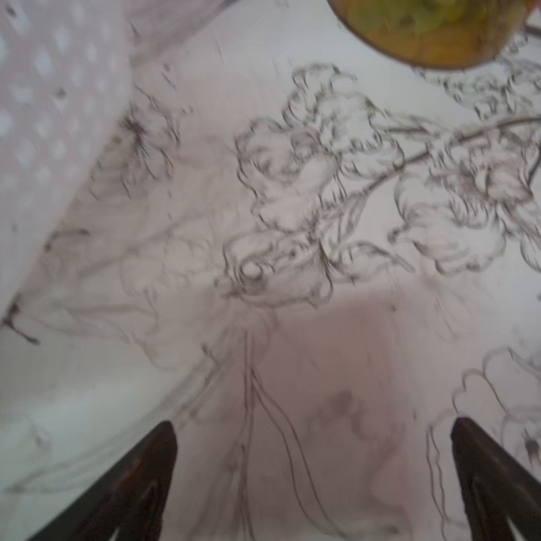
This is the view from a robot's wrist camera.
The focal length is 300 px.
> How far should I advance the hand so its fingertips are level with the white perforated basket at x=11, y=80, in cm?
Approx. 3.6 cm
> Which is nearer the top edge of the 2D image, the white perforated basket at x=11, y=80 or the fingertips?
The white perforated basket at x=11, y=80
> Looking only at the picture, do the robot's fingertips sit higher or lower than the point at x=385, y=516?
Higher
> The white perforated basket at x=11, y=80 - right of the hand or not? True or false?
False
